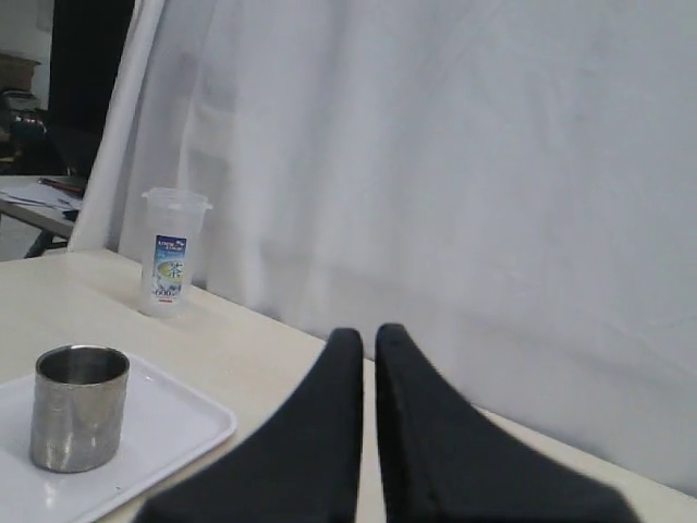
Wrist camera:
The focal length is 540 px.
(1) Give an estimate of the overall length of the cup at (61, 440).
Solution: 0.106 meters.
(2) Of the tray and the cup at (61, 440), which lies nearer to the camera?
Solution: The cup.
